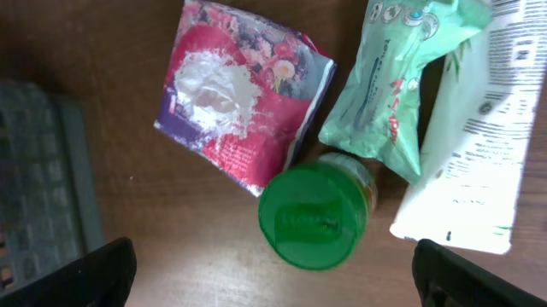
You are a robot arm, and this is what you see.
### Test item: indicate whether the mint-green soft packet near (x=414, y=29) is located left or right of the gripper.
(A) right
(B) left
(A) right

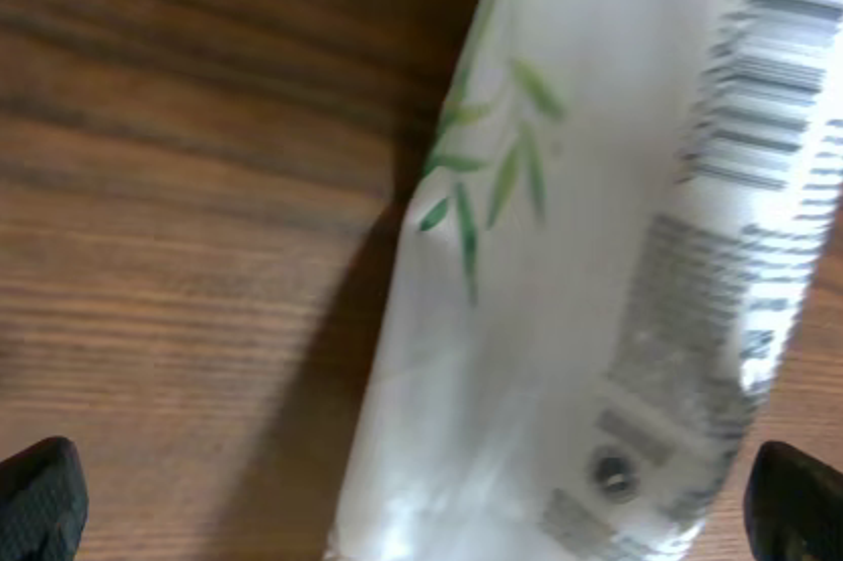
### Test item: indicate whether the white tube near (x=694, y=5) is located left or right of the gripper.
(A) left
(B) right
(B) right

